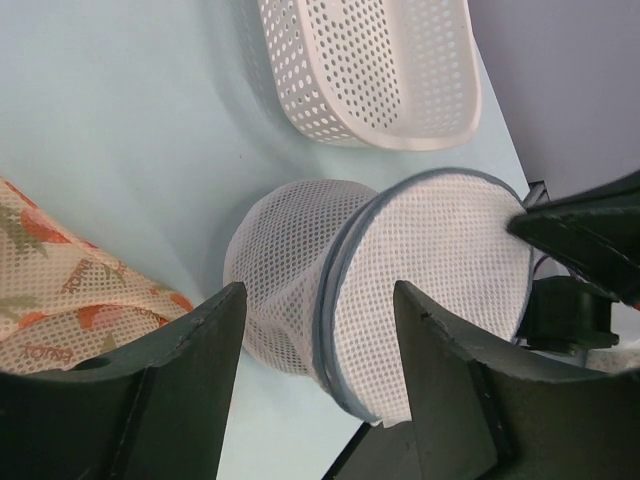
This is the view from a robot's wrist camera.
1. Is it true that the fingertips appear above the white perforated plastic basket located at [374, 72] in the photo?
No.
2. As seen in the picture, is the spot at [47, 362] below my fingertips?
Yes.
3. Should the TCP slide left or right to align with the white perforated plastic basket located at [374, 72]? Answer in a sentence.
I'm going with right.
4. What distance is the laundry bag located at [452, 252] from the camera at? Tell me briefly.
Close to 23.8 cm.
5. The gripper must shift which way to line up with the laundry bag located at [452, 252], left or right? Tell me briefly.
Should be right.
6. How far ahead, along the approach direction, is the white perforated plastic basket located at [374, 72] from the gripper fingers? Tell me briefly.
Approx. 35.0 cm.
